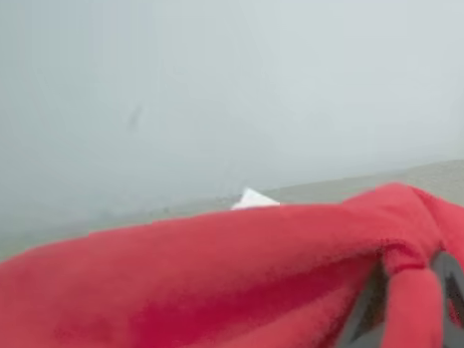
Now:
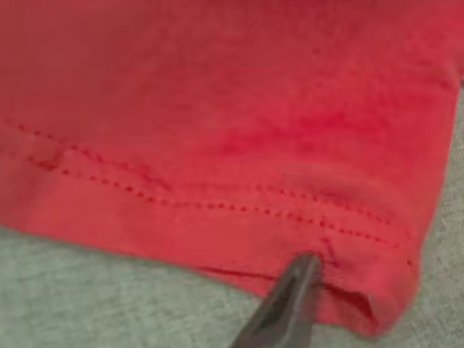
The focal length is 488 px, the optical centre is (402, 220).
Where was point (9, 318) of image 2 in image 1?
out of view
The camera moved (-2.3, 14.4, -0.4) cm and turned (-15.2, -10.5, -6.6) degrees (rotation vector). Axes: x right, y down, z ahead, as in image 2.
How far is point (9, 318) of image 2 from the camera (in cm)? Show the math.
Match in image 1: out of view, so can't triangulate
Estimated depth ≈ 7.9 cm
